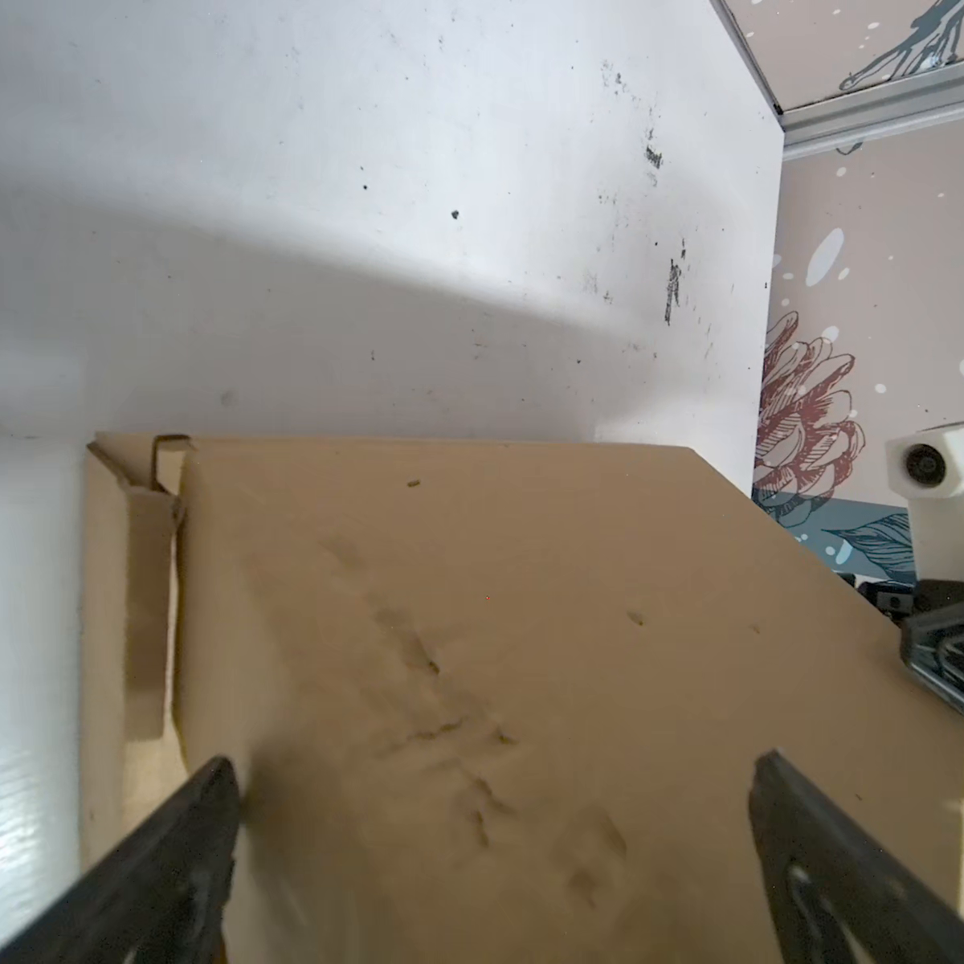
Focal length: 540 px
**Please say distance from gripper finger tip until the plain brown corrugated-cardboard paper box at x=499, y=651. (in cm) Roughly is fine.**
3 cm

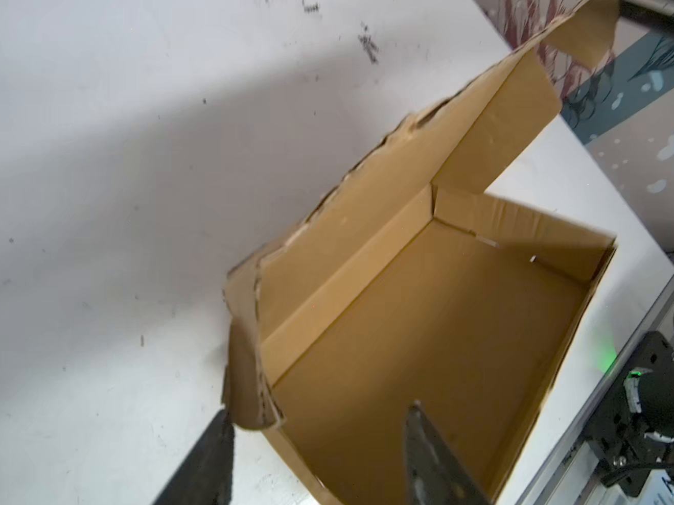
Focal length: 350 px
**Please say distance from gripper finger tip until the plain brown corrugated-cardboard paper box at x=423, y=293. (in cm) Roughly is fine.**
24 cm

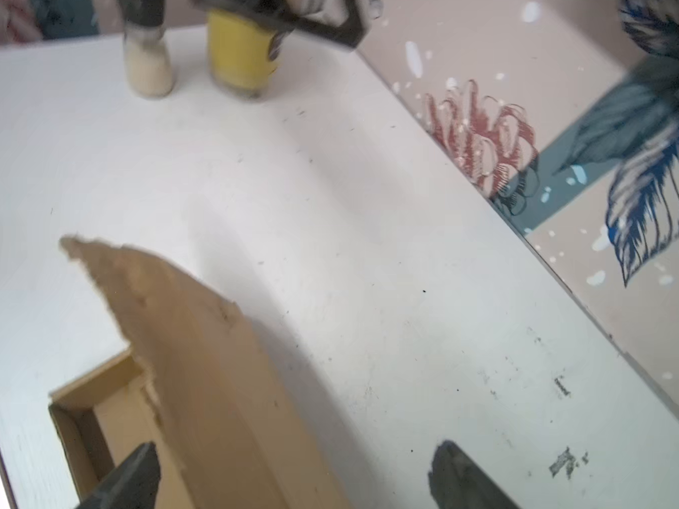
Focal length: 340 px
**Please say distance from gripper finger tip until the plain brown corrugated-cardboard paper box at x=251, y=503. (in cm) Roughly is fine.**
6 cm

